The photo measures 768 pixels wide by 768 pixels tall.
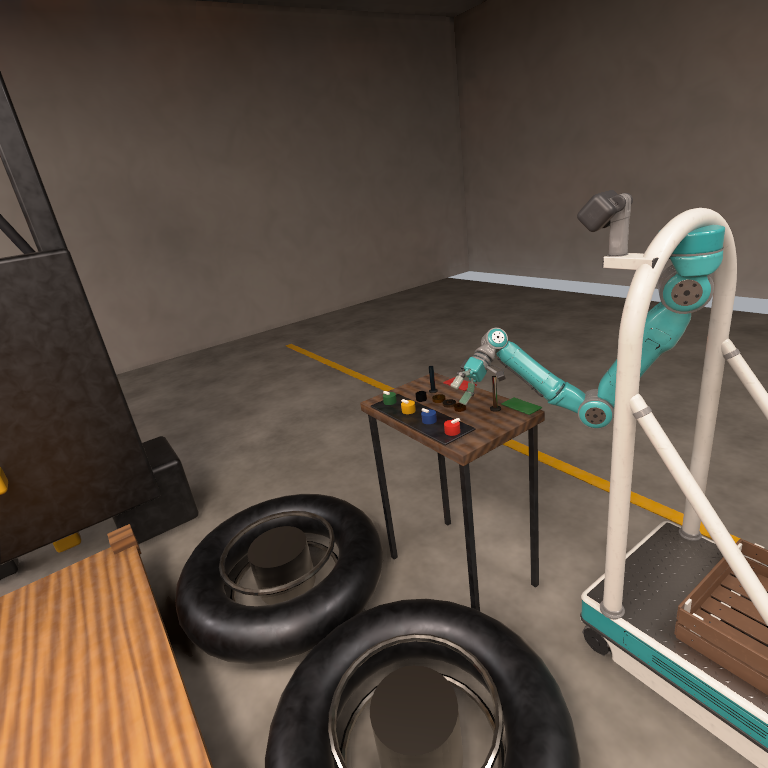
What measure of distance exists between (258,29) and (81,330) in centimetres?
501.3

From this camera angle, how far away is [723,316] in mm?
1495

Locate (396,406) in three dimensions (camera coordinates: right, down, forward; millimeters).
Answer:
(48, 87, 1867)

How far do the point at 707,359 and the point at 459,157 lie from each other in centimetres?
689.1

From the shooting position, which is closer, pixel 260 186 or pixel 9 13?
pixel 9 13

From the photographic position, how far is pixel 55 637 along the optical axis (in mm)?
1805

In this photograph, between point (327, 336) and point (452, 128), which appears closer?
point (327, 336)

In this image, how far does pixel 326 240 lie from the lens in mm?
6592

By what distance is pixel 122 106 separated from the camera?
4.926 m

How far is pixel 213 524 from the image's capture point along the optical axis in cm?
270.5

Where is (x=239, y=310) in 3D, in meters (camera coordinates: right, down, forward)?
(-1.838, -0.935, 6.143)

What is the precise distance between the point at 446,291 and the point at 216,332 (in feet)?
10.759

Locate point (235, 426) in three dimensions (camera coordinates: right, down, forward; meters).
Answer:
(-1.179, 0.338, 3.836)

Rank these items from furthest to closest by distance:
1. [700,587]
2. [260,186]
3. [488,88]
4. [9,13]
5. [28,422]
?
[488,88], [260,186], [9,13], [28,422], [700,587]

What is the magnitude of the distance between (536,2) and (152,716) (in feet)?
24.835

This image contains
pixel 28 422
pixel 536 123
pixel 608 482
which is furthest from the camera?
pixel 536 123

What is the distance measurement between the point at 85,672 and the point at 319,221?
576.3 centimetres

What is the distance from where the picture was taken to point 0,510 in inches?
85.02

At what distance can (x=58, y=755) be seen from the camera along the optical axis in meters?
1.402

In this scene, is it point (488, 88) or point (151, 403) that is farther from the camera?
point (488, 88)

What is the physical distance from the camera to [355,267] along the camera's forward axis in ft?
22.825

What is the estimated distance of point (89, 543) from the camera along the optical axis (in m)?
2.696

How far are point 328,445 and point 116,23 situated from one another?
475.3 centimetres
